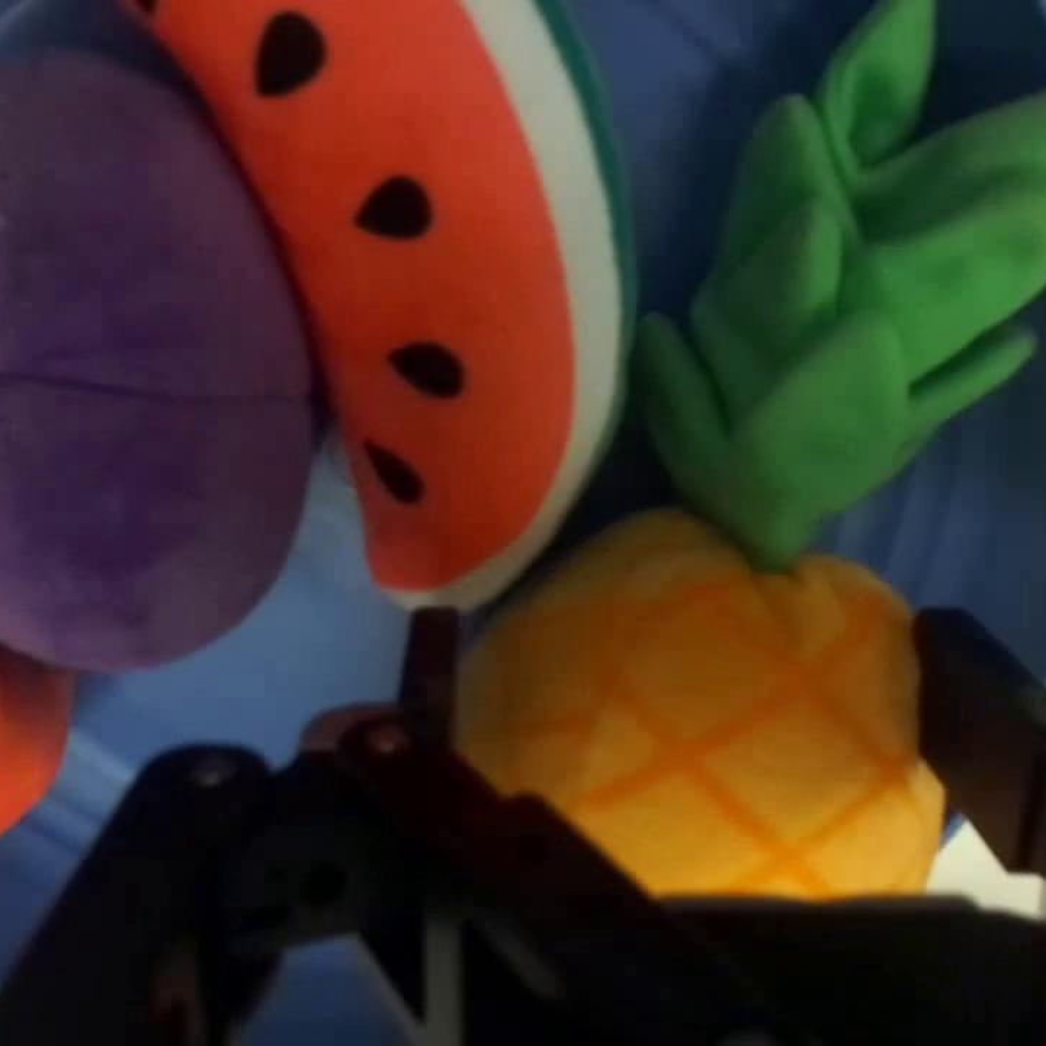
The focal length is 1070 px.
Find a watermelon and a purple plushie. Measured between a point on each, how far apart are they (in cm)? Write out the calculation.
Watermelon: at (406, 111), depth ≈ 13.0 cm
Purple plushie: at (70, 375), depth ≈ 13.2 cm
Gap across the image ≈ 5.2 cm
Depth gap = 13.2 − 13.0 = 0.2 cm
Distance = √(gap across the image² + depth gap²) = √(5.2² + 0.2²) = 5.2 cm
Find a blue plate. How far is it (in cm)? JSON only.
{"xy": [987, 532], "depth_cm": 19.2}
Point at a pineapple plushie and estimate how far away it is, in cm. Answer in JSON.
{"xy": [689, 684], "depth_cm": 14.6}
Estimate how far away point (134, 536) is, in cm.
13.8
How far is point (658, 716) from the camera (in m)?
0.14
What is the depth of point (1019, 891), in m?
0.25
